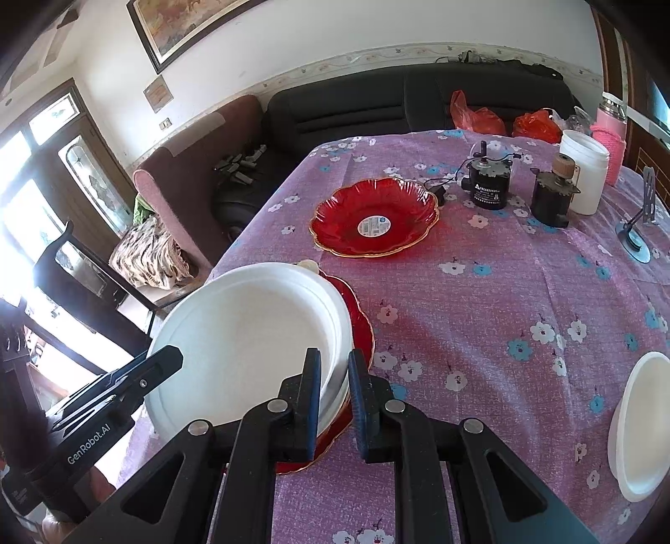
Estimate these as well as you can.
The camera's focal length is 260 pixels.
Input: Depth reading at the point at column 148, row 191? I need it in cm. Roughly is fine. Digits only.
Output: 93
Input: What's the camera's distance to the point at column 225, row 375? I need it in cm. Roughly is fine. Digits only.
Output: 17
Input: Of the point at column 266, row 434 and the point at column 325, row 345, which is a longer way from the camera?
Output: point at column 325, row 345
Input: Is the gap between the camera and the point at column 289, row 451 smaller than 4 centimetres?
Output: nope
